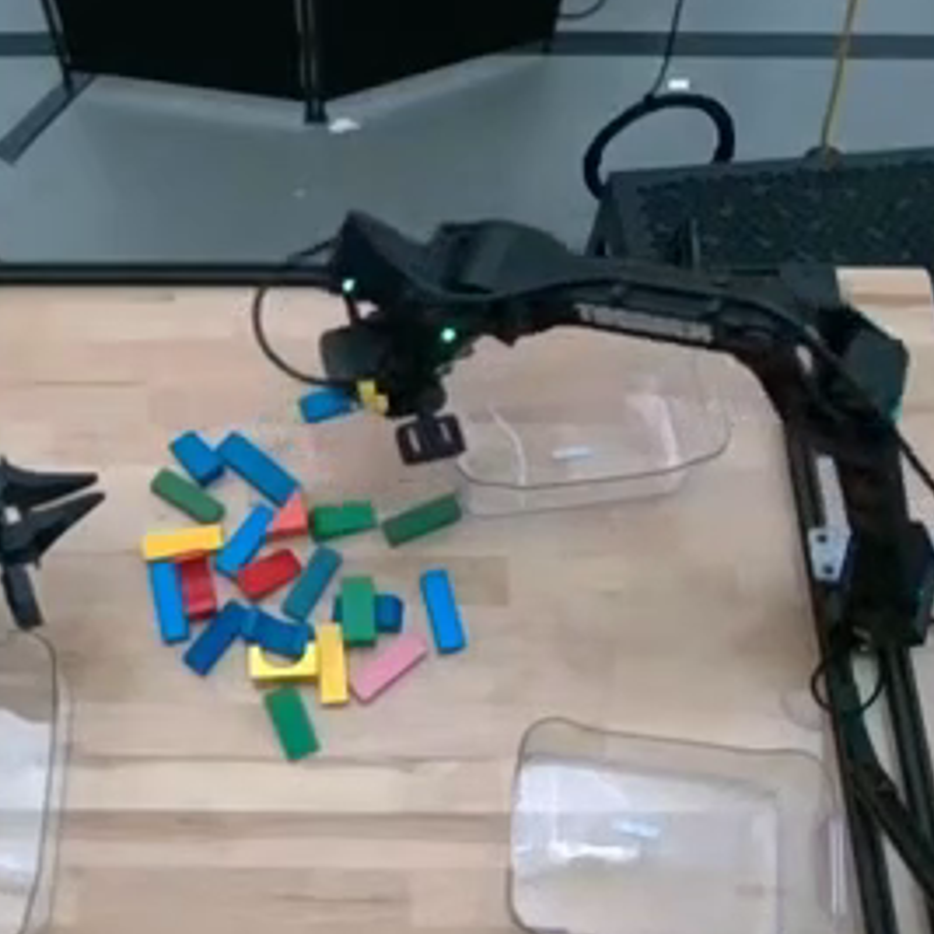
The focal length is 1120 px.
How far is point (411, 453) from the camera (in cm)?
90.8
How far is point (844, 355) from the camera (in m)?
0.730
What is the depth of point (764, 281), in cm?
71.2
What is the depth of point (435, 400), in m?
0.939
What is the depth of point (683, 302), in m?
0.721
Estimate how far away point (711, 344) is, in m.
0.731
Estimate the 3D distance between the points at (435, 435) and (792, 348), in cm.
30.4
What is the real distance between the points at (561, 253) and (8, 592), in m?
0.477
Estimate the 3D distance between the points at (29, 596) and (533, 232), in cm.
45.7
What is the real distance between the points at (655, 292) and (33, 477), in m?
0.506
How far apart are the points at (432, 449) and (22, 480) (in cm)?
33.1
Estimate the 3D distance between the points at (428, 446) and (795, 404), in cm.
29.5
